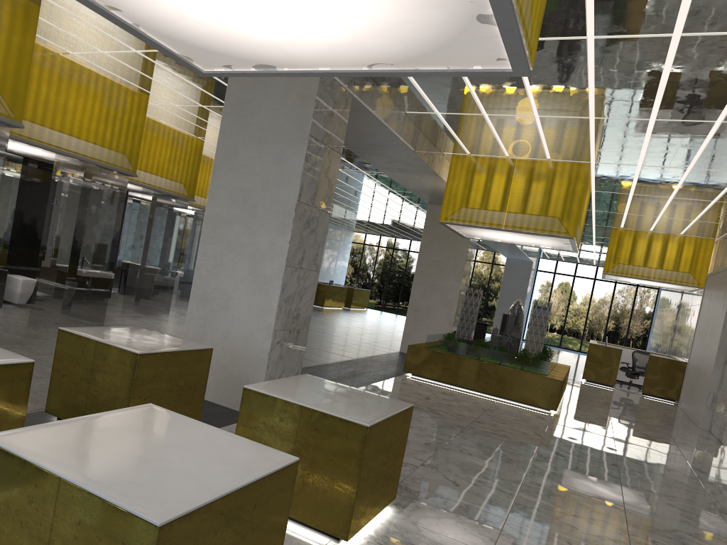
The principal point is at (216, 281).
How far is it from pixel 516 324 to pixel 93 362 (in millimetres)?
15652

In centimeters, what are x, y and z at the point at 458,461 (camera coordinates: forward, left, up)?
(886, -353, -263)

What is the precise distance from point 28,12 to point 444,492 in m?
9.50

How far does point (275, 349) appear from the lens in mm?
9397

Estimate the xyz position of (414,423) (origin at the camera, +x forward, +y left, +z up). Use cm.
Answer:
(1083, -354, -253)

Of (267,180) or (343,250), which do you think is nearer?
(267,180)

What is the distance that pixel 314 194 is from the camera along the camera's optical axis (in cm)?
959

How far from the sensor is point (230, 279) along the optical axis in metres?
9.65

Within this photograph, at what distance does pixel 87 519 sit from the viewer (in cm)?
295

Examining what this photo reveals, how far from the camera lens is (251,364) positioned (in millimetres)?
9374

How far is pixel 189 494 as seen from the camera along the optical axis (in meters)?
3.10

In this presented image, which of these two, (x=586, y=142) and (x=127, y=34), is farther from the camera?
(x=586, y=142)

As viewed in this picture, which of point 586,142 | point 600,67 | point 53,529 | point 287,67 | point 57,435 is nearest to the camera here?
point 53,529

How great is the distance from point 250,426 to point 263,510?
2.20 meters

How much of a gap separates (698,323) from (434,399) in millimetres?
13049

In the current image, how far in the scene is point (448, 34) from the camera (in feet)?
13.6

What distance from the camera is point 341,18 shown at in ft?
13.8

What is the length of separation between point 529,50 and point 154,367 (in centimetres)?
473

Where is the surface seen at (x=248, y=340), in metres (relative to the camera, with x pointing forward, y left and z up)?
(9.43, -0.50, -0.92)

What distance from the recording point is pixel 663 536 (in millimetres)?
7246

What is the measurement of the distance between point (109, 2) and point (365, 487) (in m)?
4.66

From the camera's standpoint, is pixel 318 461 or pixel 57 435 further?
pixel 318 461

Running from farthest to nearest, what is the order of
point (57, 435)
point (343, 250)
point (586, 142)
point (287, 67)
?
point (343, 250)
point (586, 142)
point (287, 67)
point (57, 435)
